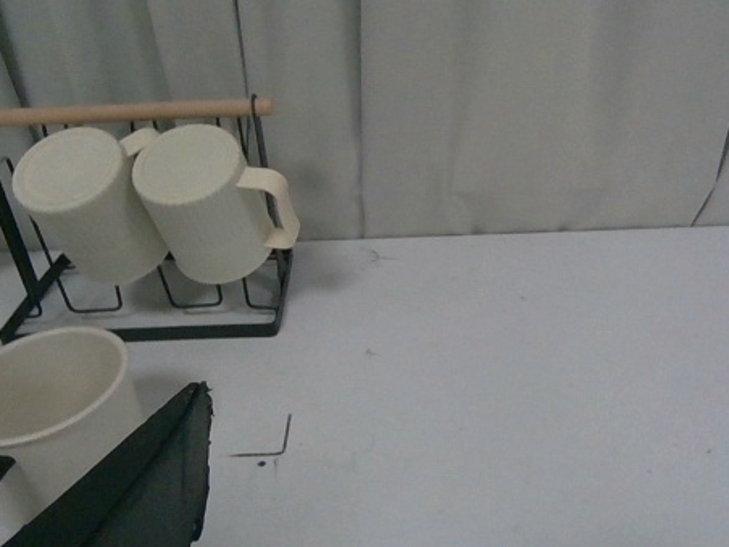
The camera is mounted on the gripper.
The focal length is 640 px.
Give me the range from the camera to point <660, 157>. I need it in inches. 22.7 inches
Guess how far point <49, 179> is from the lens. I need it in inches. 17.2 inches
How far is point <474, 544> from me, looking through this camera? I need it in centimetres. 36.7 centimetres
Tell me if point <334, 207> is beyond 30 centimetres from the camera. yes
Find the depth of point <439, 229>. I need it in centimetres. 64.8 centimetres
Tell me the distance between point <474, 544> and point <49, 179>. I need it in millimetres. 357 millimetres
